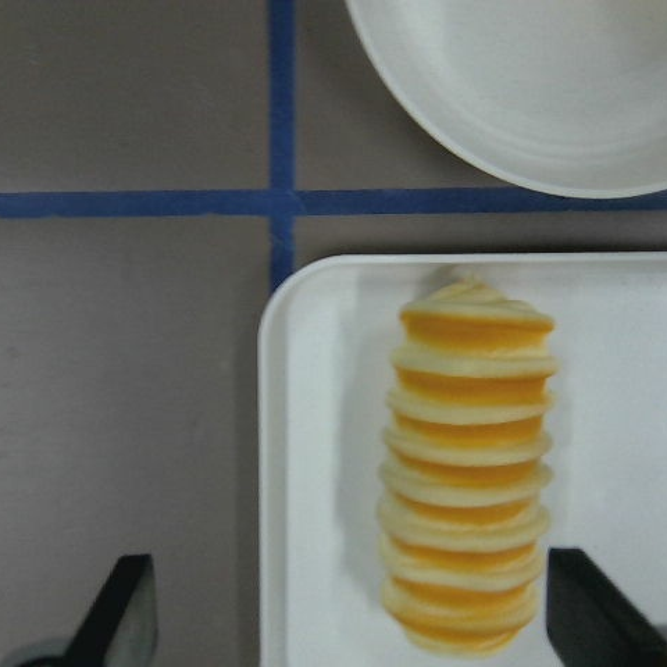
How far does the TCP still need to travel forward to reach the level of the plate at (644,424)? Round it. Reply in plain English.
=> Only counting the approach direction, the plate at (644,424) is forward of the fingertip plane by 11 cm.
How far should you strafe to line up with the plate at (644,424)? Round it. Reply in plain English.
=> To line the gripper up with the plate at (644,424), it needs to move 13 cm right.
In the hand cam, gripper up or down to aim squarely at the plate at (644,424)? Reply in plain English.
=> The gripper, to aim squarely at the plate at (644,424), must move in the image up.
